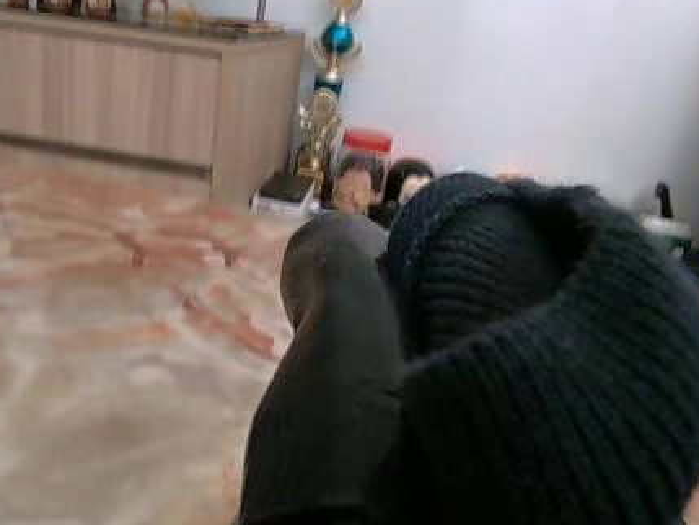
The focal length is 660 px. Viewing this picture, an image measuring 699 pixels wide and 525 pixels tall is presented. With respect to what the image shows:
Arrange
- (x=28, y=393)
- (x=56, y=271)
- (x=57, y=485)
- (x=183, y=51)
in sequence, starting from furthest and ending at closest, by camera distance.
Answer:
(x=183, y=51) > (x=56, y=271) > (x=28, y=393) > (x=57, y=485)

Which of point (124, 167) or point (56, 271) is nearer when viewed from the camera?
point (56, 271)

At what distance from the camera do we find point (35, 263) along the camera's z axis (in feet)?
1.659

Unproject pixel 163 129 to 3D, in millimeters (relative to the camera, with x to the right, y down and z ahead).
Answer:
(-253, -180, 884)

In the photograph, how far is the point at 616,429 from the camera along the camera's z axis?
0.069 metres

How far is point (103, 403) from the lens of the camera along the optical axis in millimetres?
351

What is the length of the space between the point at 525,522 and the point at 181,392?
334mm

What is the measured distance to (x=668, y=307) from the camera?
0.073m

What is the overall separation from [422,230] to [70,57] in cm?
91.8

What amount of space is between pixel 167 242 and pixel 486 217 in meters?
0.556

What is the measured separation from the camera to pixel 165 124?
88.2 cm

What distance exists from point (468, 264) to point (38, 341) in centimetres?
39.0

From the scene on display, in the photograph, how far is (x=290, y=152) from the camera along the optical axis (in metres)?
1.385

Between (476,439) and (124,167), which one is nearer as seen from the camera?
(476,439)

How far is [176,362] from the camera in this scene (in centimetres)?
40.5

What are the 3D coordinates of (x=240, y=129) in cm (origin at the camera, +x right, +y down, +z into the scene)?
(-16.3, -19.6, 97.2)

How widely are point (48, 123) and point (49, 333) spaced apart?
1.940 feet

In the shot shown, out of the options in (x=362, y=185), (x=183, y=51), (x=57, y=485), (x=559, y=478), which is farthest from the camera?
(x=362, y=185)

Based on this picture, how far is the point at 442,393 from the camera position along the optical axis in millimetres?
76

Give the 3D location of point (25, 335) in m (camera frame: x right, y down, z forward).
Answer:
(-0.206, 0.046, 0.402)

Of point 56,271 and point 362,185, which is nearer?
point 56,271

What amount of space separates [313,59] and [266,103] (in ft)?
1.035

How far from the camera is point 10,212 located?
0.598 metres
